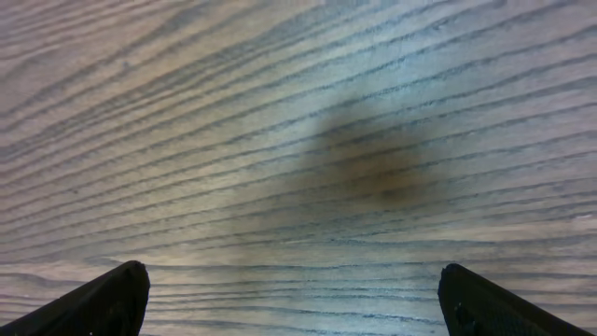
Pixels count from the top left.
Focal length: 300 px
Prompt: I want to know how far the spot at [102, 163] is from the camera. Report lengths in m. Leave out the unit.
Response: 0.165

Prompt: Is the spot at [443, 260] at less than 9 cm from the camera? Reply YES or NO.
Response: NO

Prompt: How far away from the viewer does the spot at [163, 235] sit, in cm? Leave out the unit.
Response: 16.1

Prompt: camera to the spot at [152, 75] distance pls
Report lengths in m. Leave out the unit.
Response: 0.153

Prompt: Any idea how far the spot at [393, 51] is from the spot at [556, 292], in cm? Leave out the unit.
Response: 11.8

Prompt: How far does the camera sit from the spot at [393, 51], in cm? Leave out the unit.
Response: 12.6

